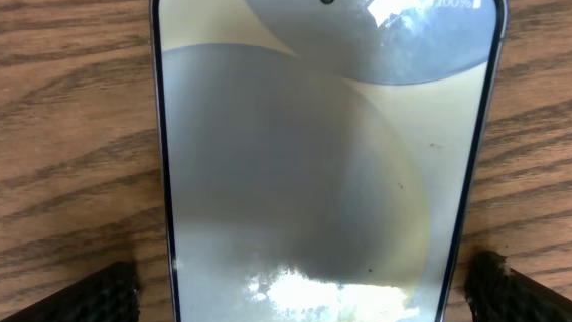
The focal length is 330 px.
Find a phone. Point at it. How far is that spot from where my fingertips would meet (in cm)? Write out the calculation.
Where the fingertips would meet: pixel (290, 279), depth ≈ 9.5 cm
Phone: pixel (322, 154), depth ≈ 7.9 cm
Forward = object depth - fingertip depth = 7.9 - 9.5 = -1.6 cm
Right of the fingertips ≈ 0.8 cm
Down from the fingertips ≈ -3.6 cm
Distance = sqrt(forward^2 + right^2 + down^2) = sqrt((-1.6)^2 + 0.8^2 + (-3.6)^2) = 4.0 cm
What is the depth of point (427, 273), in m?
0.088
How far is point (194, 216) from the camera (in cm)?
8.4
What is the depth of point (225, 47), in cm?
7.1
